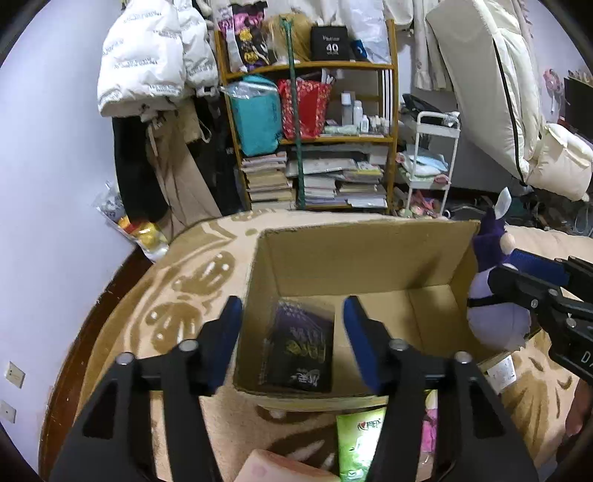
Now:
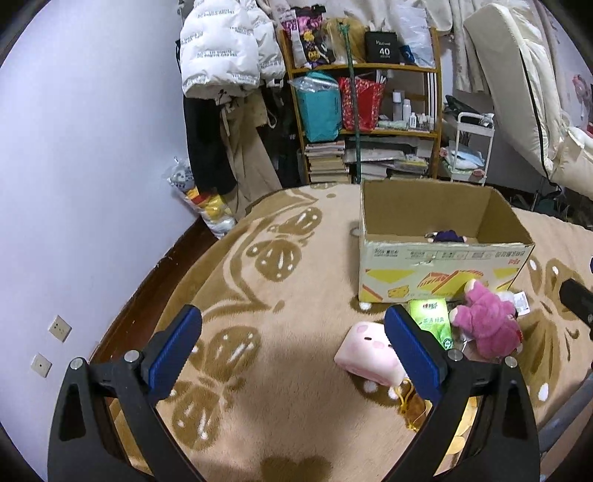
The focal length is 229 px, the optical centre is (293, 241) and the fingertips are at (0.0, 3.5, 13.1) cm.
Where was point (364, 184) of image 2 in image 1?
[267, 235]
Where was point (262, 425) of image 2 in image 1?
out of view
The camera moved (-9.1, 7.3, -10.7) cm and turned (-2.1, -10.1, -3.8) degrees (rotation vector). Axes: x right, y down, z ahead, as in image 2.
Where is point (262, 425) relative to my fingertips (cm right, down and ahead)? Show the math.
Match in image 1: out of view, so can't triangulate
Depth ≈ 19.0 cm
Right of the camera ≈ -3.3 cm
Down from the camera ≈ 20.2 cm
From the fingertips = (right, down, depth) − fingertips = (-3.3, 20.2, 19.0) − (0.0, 3.5, 13.1) = (-3.3, 16.7, 5.9) cm
Between the fingers? no
